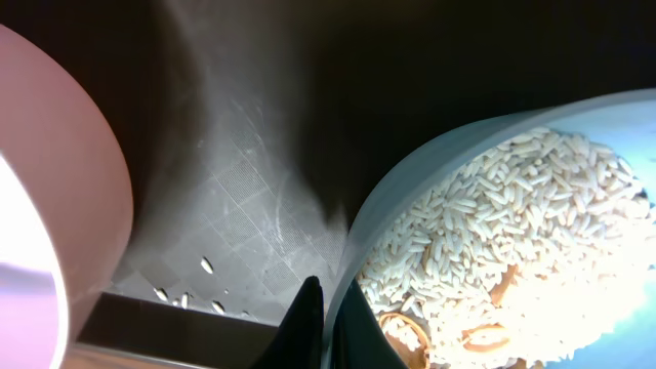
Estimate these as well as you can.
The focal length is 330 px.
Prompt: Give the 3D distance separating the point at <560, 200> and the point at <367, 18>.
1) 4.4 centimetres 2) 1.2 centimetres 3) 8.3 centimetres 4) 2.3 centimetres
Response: 3

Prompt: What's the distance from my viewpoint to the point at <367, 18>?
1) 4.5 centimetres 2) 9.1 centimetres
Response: 2

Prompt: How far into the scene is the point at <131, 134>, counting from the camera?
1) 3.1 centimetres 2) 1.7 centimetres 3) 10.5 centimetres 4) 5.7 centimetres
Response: 3

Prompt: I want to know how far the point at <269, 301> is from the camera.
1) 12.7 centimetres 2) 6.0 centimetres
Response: 1

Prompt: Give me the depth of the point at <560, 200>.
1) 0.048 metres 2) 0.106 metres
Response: 2

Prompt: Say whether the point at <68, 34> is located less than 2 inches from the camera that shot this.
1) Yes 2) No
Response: 2

